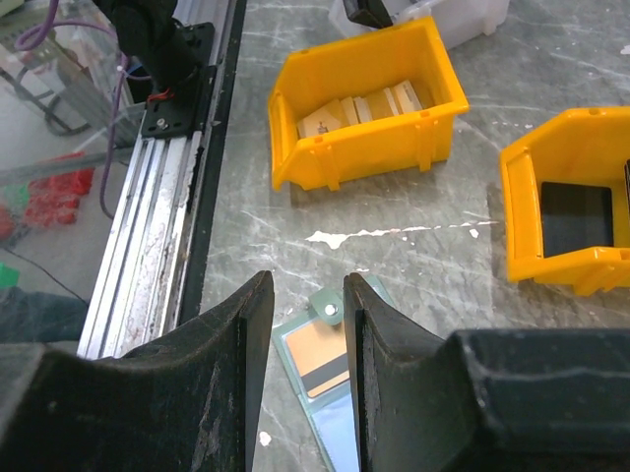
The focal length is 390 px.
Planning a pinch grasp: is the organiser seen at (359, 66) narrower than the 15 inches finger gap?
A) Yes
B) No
A
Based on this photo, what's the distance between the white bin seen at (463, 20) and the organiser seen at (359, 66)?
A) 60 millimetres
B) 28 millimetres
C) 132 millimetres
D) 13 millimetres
C
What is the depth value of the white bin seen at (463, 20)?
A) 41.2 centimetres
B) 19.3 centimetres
A
